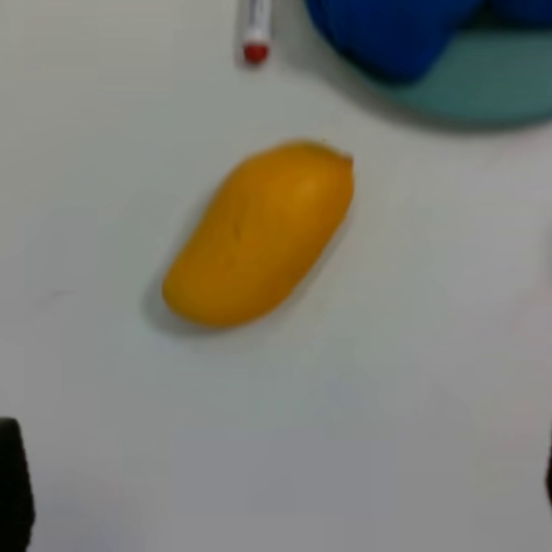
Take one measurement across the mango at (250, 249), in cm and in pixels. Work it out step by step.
Physical span ≈ 11.3 cm
Opposite edges: (202, 325), (320, 144)
Apparent span = √((320 − 202)² + (325 − 144)²) = 216 px
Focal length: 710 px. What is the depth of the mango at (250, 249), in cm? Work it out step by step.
Distance from the camera = focal length × physical span ÷ apparent span = 710 × 11.3 ÷ 216 = 37.1 cm
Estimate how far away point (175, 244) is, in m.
0.424
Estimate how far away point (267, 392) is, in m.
0.403
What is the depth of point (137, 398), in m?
0.416
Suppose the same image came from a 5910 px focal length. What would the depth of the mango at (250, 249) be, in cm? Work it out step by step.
Distance from the camera = focal length × physical span ÷ apparent span = 5910 × 11.3 ÷ 216 = 309.2 cm
